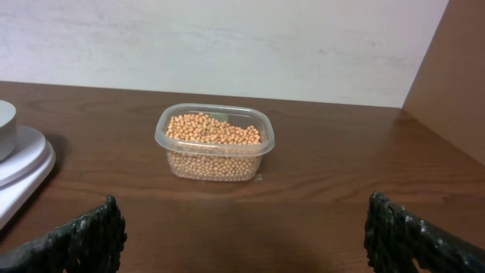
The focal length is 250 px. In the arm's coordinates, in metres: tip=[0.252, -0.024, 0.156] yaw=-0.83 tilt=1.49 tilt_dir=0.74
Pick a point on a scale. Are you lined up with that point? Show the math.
Scale: at (27, 165)
Where the gripper would land if lowered vertically: below the picture
Offset right in the picture ≈ -0.245 m
Offset up in the picture ≈ 0.166 m
Picture right, in the arm's axes = (cos(yaw), sin(yaw)) = (cos(-0.83), sin(-0.83)) = (0.675, -0.738)
Picture up, in the arm's axes = (-sin(yaw), cos(yaw)) = (0.738, 0.675)
Move = offset right × picture right + offset up × picture up = -0.245 × (0.675, -0.738) + 0.166 × (0.738, 0.675) = (-0.043, 0.293) m
Goal = tip + move = (0.252, -0.024) + (-0.043, 0.293) = (0.209, 0.269) m
Length of the move = √((-0.043)² + 0.293²) = 0.296 m
Lined up (within 0.02 m)? 0.296 ≥ 0.02, so no
